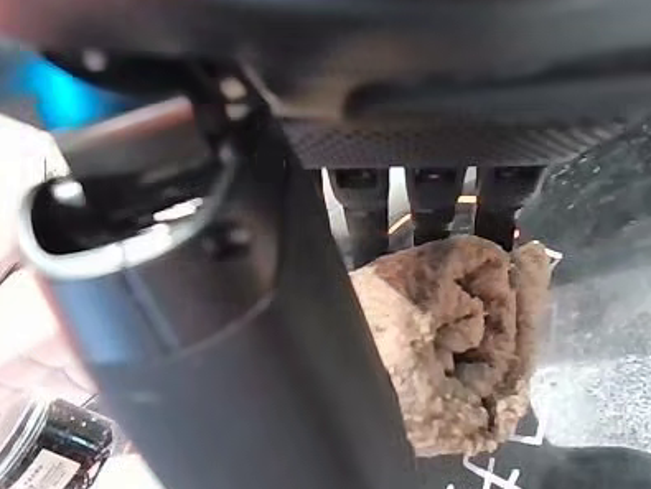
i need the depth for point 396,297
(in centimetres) around 11.2 centimetres
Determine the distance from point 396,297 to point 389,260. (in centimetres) around 1.0 centimetres
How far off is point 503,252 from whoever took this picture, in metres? around 0.119 metres
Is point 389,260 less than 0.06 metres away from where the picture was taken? no
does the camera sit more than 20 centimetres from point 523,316 no
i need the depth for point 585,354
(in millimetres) around 138 millimetres
